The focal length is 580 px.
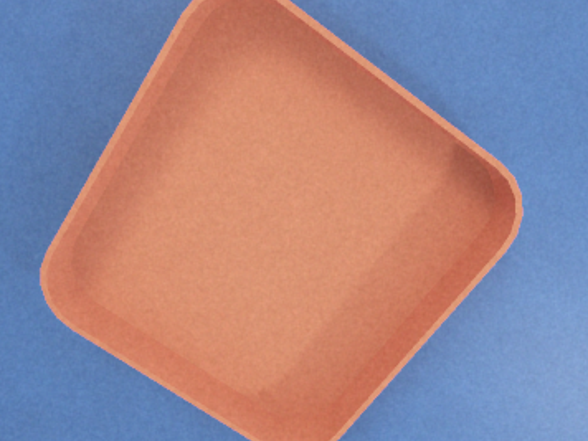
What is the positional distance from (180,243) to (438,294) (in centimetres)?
19.6

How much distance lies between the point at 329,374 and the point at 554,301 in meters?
0.182

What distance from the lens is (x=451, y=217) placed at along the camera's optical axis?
0.427m

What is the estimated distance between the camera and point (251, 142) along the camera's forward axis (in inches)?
16.47

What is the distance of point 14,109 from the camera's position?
420 millimetres

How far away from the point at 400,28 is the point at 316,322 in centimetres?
21.8

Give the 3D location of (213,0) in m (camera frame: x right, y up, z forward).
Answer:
(-0.050, 0.134, 0.371)

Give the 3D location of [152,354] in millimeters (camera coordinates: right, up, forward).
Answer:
(-110, -104, 436)

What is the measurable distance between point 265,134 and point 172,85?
72 mm

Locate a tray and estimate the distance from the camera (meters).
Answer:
(276,223), 0.431 meters

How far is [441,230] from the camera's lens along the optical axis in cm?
43.0

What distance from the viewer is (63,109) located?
0.419 metres

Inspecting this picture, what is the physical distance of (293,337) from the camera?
45.3 cm

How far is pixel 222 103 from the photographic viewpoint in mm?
412

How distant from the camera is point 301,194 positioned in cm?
42.6
